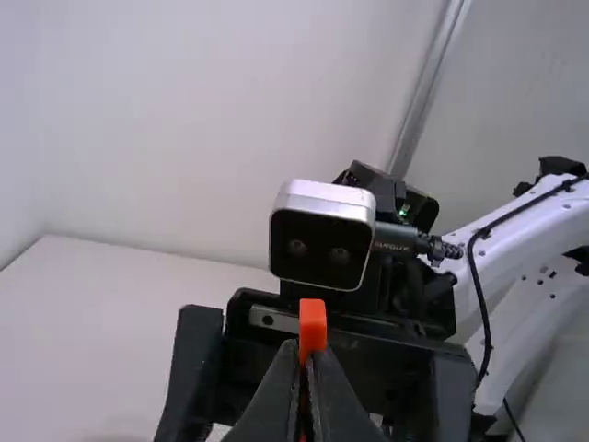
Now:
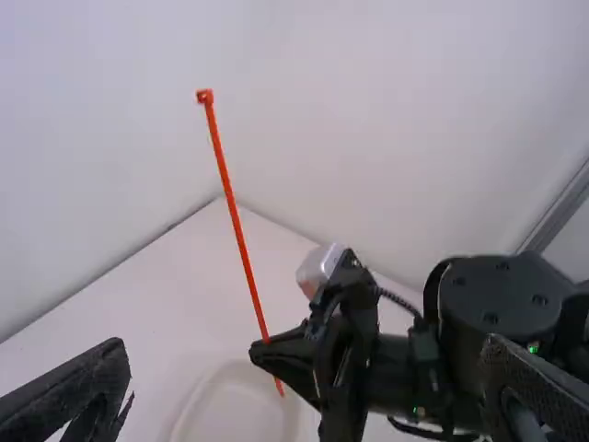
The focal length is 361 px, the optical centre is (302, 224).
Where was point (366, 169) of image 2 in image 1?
[209, 165]
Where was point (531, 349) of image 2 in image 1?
moved
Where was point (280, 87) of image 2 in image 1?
[79, 92]
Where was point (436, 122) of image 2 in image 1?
[266, 101]
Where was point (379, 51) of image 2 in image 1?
[184, 33]
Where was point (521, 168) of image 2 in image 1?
[357, 132]
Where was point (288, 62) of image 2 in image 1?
[79, 59]
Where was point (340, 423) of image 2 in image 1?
moved
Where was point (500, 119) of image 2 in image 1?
[325, 87]
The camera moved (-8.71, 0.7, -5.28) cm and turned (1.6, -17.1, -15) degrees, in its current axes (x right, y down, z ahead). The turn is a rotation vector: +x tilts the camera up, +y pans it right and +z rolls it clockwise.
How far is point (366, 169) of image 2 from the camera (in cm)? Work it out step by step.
In image 1: (209, 165)
Lens distortion: small
With the camera's turn undone = (209, 165) rotated by (-1.6, 17.1, 15) degrees = (334, 169)
Disparity in x = 334 − 366 = -32 px
Pixels from centre = 334 − 302 = 32 px
Depth = (focal length × move right − pixels from centre × move ahead) / disparity = (361 × (-8.71) − 32 × (-5.28)) / (-32) = (-3144.31 − (-168.96)) / (-32) = -2975.35 / (-32) = 93.0 cm
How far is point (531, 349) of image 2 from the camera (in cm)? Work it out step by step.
In image 1: it moved, so can't triangulate
Estimated depth ≈ 16.8 cm
